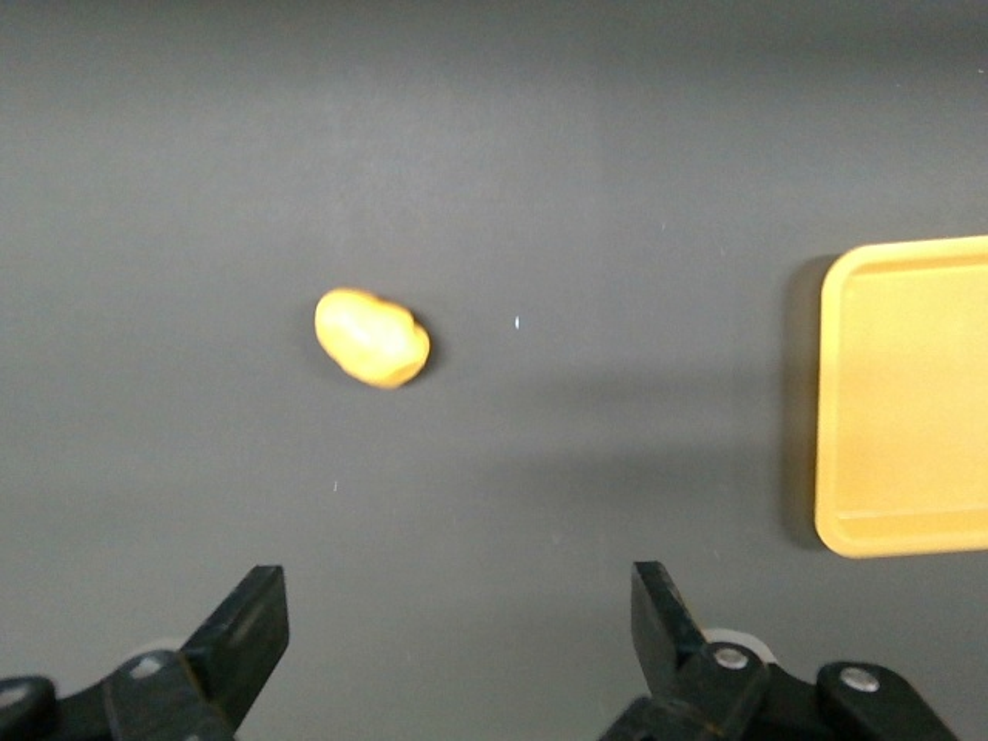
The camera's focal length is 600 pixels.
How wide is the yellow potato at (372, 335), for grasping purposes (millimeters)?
63 mm

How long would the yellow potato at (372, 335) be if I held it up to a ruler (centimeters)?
9.1 cm

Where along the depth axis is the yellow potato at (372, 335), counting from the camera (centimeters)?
45.6 cm

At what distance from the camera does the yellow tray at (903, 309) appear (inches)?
19.3 in

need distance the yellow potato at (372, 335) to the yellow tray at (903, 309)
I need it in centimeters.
43.3 cm

